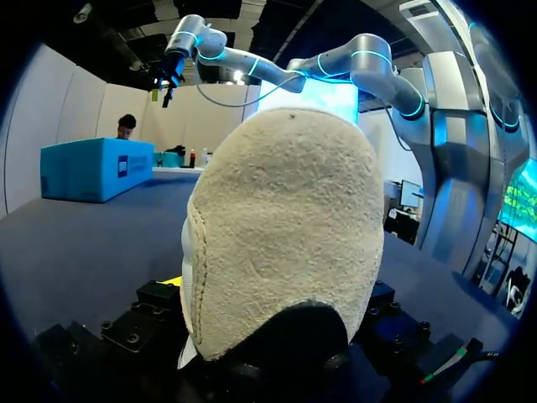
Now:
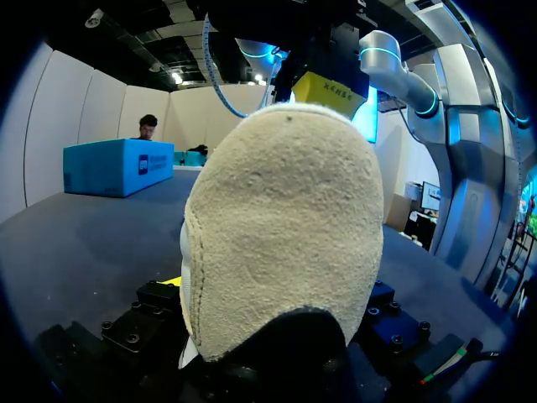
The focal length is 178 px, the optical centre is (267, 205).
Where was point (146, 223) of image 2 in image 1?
[129, 231]
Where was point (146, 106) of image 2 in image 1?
[125, 105]
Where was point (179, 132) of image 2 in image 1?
[156, 132]
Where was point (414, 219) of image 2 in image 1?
[394, 216]
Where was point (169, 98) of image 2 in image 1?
[147, 98]
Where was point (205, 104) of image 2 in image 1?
[183, 104]
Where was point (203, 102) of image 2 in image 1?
[181, 102]
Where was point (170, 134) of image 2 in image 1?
[148, 135]
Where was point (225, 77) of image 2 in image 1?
[203, 77]
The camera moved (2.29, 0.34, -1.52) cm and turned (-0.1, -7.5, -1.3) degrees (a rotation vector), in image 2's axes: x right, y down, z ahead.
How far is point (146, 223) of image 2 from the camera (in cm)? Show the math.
Same point in image 1: (129, 231)
Lens distortion: too large to triangulate
Estimated depth ≈ 22.9 cm
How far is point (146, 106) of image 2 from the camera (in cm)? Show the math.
Same point in image 1: (125, 105)
Lens distortion: too large to triangulate
Estimated depth ≈ 189.4 cm
